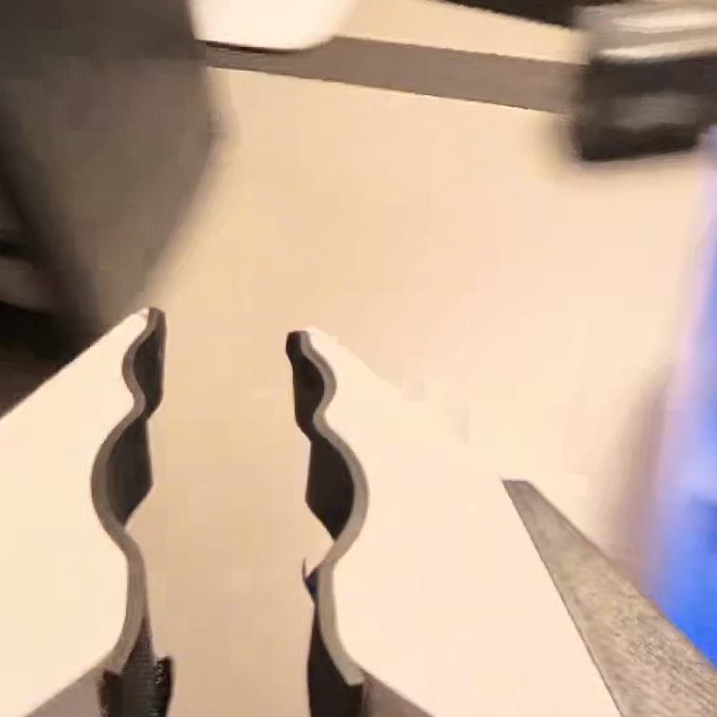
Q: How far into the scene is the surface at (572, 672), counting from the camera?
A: about 7.4 centimetres
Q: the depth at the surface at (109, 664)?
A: about 6.6 centimetres
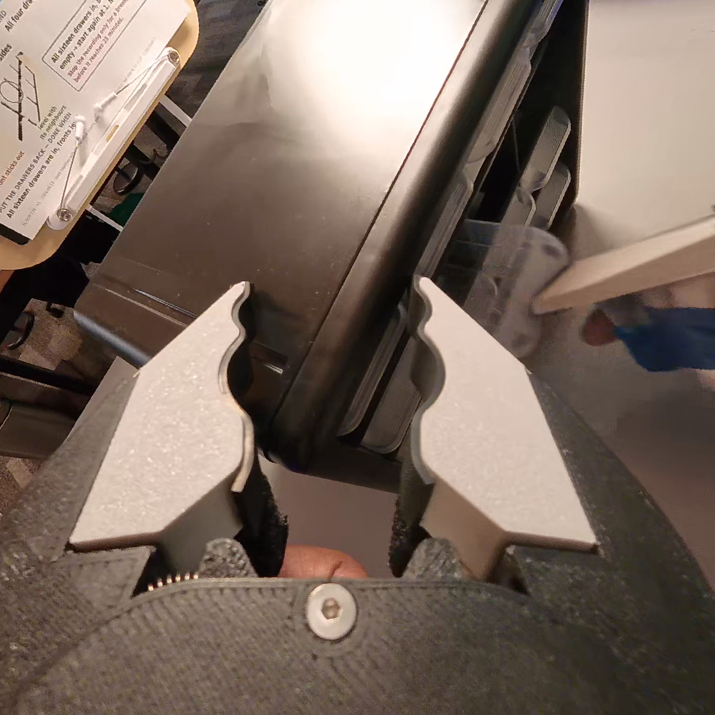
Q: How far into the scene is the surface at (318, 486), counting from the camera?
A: about 35.0 centimetres
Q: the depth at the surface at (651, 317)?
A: about 17.8 centimetres
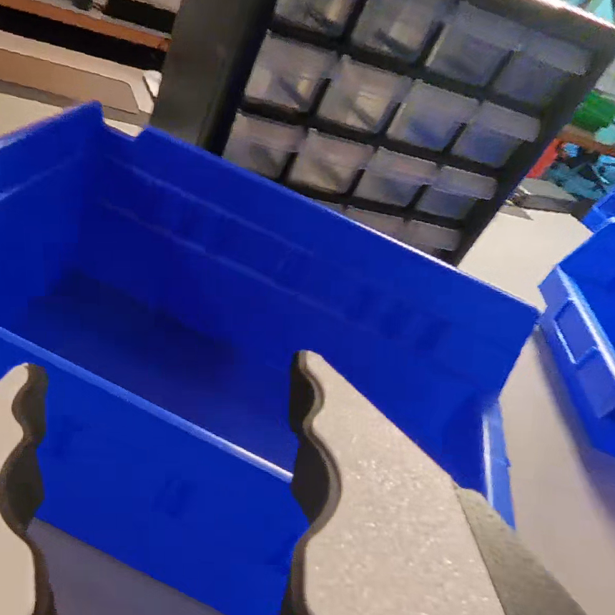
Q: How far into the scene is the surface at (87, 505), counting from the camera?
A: about 20.1 centimetres
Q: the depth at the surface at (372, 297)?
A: about 36.4 centimetres
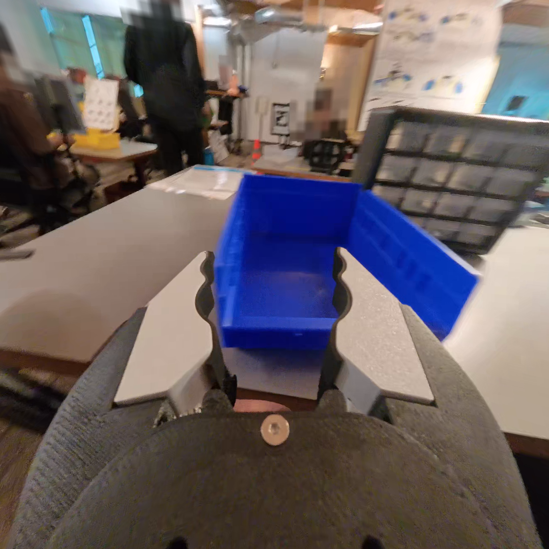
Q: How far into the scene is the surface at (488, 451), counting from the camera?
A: about 5.0 centimetres
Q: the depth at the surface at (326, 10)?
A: about 488.8 centimetres
